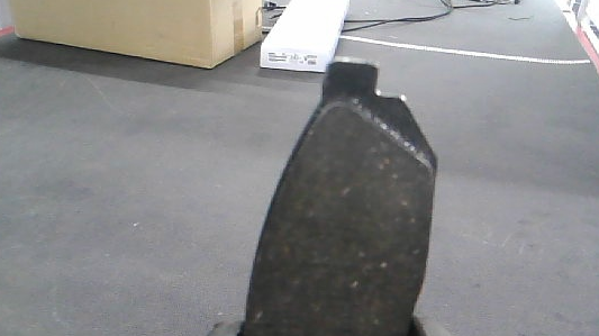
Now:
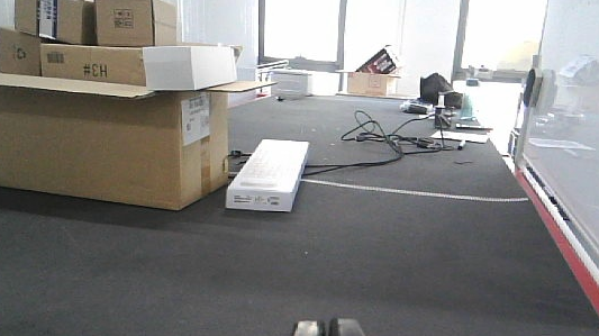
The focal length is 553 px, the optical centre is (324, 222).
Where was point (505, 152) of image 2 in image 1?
[566, 7]
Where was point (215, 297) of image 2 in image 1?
[251, 161]
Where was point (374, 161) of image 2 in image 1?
[421, 16]
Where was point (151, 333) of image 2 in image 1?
[188, 196]
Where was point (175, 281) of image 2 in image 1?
[210, 144]
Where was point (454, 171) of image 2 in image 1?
[509, 28]
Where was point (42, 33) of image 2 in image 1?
out of view
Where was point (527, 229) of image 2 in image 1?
[586, 95]
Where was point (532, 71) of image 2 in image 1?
out of view
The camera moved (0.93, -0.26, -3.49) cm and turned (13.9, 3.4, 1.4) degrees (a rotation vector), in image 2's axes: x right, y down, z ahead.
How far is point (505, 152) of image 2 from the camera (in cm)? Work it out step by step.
In image 1: (566, 7)
Lens distortion: small
With the camera's turn undone = (566, 7) rotated by (-13.9, -3.4, -1.4) degrees = (511, 149)
Parallax in x = 511 - 505 = 6 px, too small to triangulate
Estimated depth ~ 197.9 cm
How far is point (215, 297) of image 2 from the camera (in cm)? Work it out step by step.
In image 1: (251, 161)
Lens distortion: small
With the camera's turn undone = (251, 161) rotated by (-13.9, -3.4, -1.4) degrees = (217, 298)
Parallax in x = 217 - 215 = 2 px, too small to triangulate
Estimated depth ~ 78.7 cm
